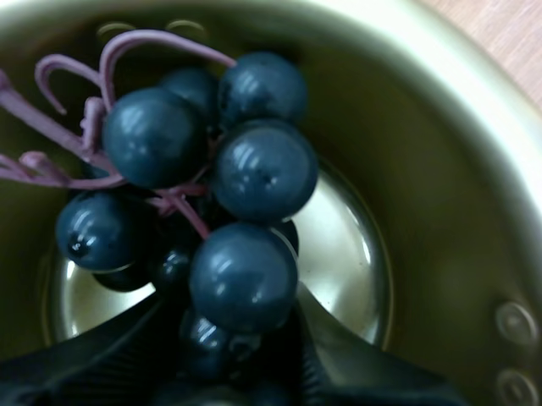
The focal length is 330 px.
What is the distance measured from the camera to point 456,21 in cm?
12.9

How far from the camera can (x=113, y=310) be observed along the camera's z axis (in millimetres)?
145

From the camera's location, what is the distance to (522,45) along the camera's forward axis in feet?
0.42

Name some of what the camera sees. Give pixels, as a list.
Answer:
- pot (440, 169)
- grapes (246, 181)

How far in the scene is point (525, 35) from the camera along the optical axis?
0.13m
